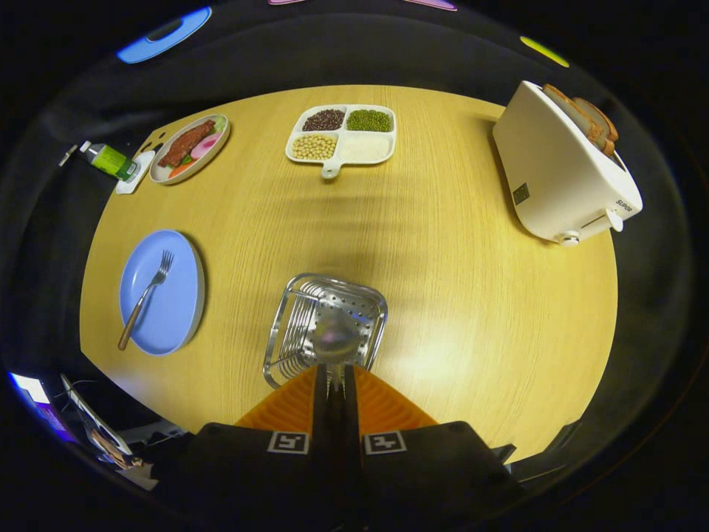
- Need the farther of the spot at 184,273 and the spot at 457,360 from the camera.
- The spot at 184,273.
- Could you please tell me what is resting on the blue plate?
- A fork.
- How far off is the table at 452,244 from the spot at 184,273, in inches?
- 14.3in.
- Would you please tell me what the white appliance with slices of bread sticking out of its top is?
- It is a toaster.
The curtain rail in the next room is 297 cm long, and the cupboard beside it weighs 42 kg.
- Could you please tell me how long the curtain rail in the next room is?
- The curtain rail is 297 cm long.
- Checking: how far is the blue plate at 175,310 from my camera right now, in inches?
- 10.8in.
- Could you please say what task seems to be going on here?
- The gripper seems to be handling or reaching for something at the metal basket on the table.
